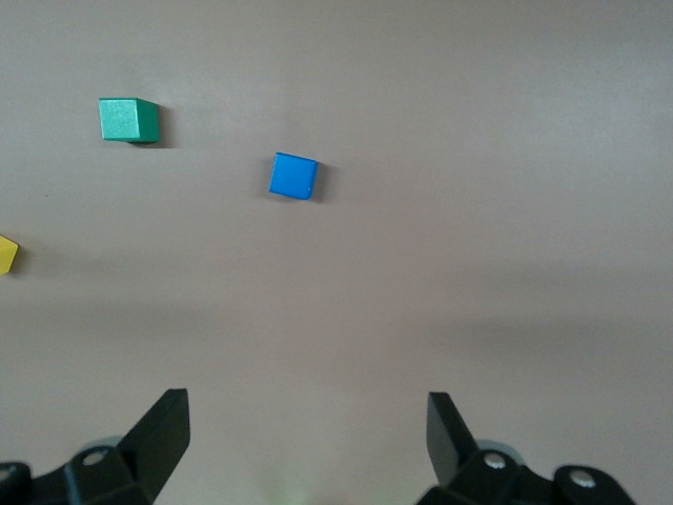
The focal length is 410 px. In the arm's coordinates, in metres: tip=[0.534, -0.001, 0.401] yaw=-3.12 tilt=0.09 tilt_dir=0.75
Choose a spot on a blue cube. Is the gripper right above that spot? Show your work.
Blue cube: pixel (292, 176)
Spot straight below the gripper: (348, 245)
Error right in the picture ≈ -0.066 m
Error up in the picture ≈ 0.094 m
Picture right, in the arm's axes = (cos(yaw), sin(yaw)) = (cos(-3.12), sin(-3.12)) = (-1.000, -0.022)
Picture up, in the arm's axes = (-sin(yaw), cos(yaw)) = (0.022, -1.000)
Move = error right × picture right + error up × picture up = -0.066 × (-1.000, -0.022) + 0.094 × (0.022, -1.000) = (0.068, -0.093) m
Goal = tip + move = (0.534, -0.001) + (0.068, -0.093) = (0.602, -0.094) m
Distance to move = √(0.068² + (-0.093)²) = 0.115 m
Lined up (within 0.02 m)? 0.115 ≥ 0.02, so no
